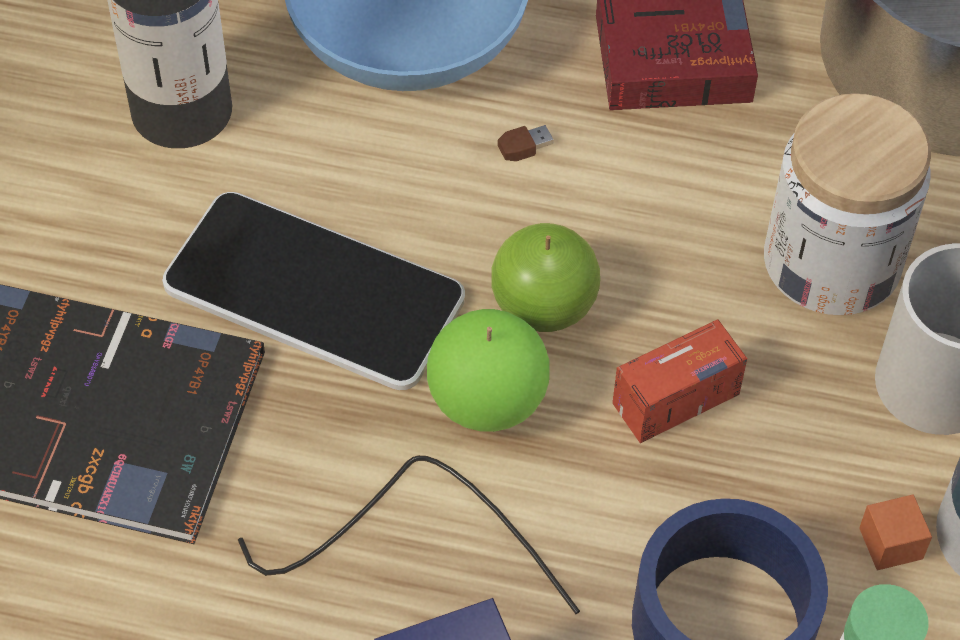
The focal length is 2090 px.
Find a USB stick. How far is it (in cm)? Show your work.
Pixel: (523, 142)
Edge pixels: (500, 150), (549, 133)
Apparent span = √((549 − 500)² + (150 − 133)²) = 52 px
Real span ≈ 3.2 cm
Depth = focal length × real span ÷ apparent span = 2090 × 3.2 ÷ 52 = 128.6 cm
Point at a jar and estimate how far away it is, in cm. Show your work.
Pixel: (847, 204)
Edge pixels: (824, 313), (872, 96)
Apparent span = √((872 − 824)² + (313 − 96)²) = 222 px
Real span ≈ 12.4 cm
Depth = focal length × real span ÷ apparent span = 2090 × 12.4 ÷ 222 = 116.7 cm
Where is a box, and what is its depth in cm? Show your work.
Pixel: (679, 380)
Edge pixels: (618, 410), (741, 350)
Apparent span = √((741 − 618)² + (410 − 350)²) = 137 px
Real span ≈ 7.3 cm
Depth = focal length × real span ÷ apparent span = 2090 × 7.3 ÷ 137 = 111.4 cm
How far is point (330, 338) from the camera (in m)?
1.141
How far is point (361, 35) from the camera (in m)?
1.268
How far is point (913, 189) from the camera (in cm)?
108.1
